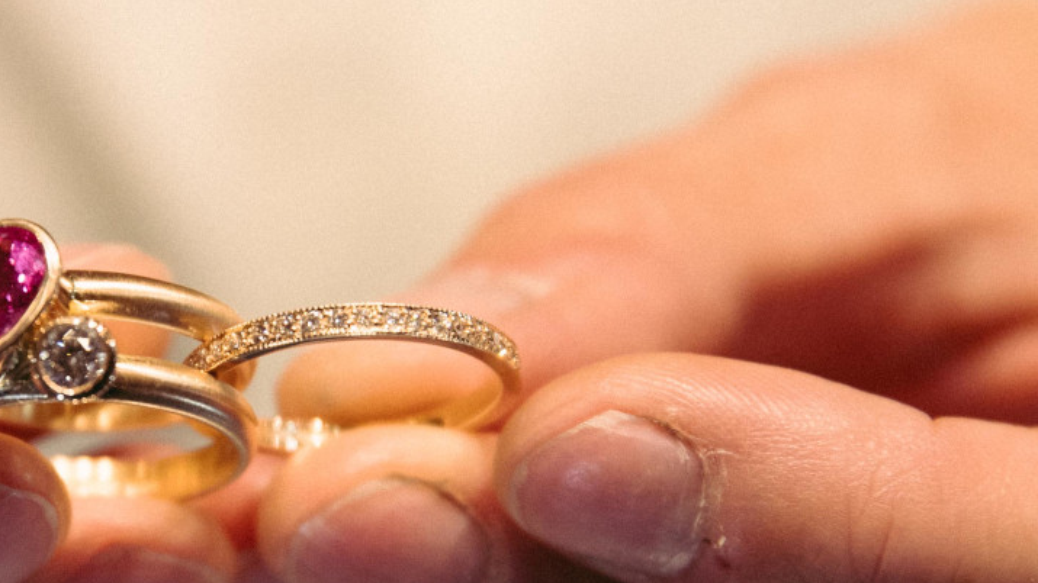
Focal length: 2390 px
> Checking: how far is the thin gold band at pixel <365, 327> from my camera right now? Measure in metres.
0.13 metres
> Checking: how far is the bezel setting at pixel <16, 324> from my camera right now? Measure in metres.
0.12 metres
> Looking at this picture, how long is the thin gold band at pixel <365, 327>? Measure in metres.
0.02 metres
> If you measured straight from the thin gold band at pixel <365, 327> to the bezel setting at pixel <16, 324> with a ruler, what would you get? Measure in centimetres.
2 centimetres
